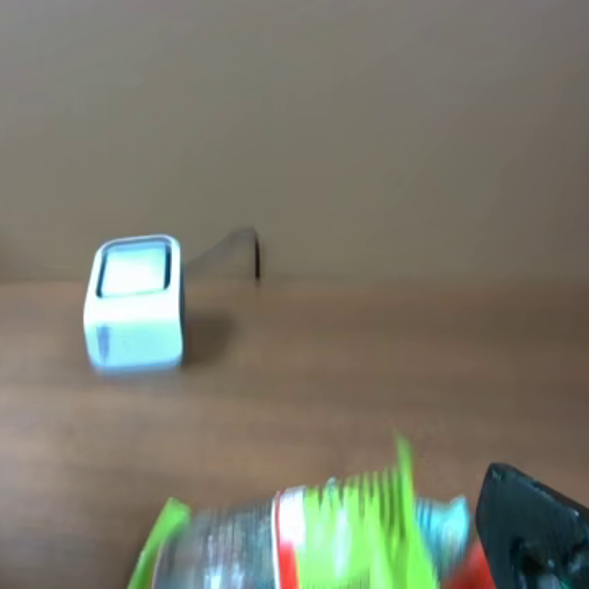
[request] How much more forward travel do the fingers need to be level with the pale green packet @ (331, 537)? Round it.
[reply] About 9 cm
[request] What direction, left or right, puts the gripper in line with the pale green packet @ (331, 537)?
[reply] Right
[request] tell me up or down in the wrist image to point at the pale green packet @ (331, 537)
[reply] Down
